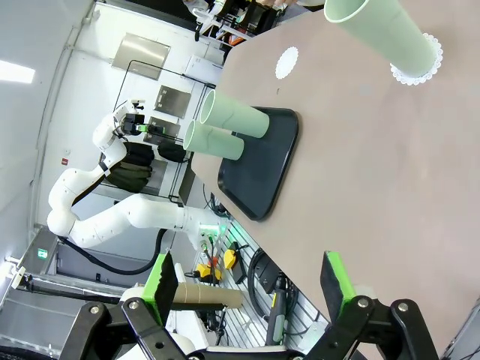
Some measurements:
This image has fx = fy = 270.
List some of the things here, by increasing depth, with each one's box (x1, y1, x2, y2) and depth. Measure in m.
light green cup: [324, 0, 436, 77]; 0.237 m
white paper doily: [391, 33, 443, 86]; 0.337 m
light green cup: [200, 90, 269, 138]; 0.594 m
white paper doily: [275, 46, 298, 80]; 0.656 m
black tray: [218, 107, 298, 220]; 0.677 m
light green cup: [183, 121, 244, 160]; 0.702 m

